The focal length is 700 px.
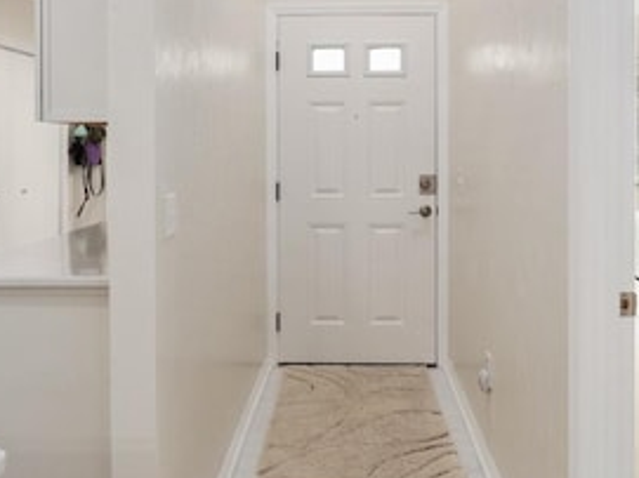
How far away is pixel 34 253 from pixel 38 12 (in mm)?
990

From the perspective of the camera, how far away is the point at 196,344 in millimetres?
2317

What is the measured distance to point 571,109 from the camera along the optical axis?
5.12 ft

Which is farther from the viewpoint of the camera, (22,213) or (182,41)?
(22,213)

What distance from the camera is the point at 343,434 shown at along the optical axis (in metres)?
3.20

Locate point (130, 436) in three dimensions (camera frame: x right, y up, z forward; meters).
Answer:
(-0.47, -0.48, 1.87)

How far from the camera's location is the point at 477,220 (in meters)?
3.09

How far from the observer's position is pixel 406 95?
157 inches

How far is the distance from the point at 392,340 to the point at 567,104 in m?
2.71

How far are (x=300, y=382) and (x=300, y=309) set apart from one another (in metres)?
0.46

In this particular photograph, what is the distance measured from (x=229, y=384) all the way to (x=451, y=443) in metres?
0.97

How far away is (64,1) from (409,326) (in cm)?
278

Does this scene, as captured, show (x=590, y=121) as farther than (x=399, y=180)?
No

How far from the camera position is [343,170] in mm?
4059

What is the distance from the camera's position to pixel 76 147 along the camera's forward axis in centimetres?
619

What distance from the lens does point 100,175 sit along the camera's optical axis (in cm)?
675

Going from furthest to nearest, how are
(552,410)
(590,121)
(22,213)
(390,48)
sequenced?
(22,213) > (390,48) > (552,410) > (590,121)

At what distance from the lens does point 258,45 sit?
145 inches

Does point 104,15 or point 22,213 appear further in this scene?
point 22,213

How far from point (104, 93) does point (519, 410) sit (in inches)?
62.1

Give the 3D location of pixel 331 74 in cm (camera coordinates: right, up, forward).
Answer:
(7, 97, 399)

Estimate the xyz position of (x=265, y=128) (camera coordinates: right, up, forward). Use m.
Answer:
(-0.30, 0.64, 3.95)

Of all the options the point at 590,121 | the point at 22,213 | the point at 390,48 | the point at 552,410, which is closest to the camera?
the point at 590,121
